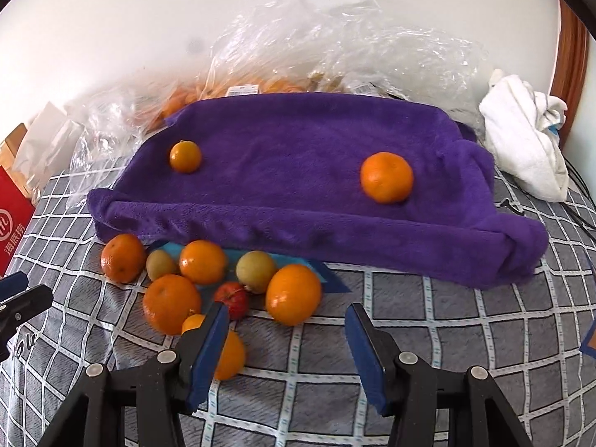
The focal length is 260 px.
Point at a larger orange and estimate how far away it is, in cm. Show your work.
Location: (293, 296)
Opposite edges: (279, 322), (307, 267)
Span in the image = sqrt((307 - 279)^2 + (322 - 267)^2) = 62 px
True span: about 3.5 cm
Depth = focal length * true span / span in the image = 260 * 3.5 / 62 = 14.7 cm
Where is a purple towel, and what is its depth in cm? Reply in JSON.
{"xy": [275, 184], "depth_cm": 22.2}
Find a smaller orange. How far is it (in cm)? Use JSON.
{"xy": [185, 154], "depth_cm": 23.0}
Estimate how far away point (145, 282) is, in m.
0.178
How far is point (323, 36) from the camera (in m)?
0.291
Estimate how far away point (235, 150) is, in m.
0.264
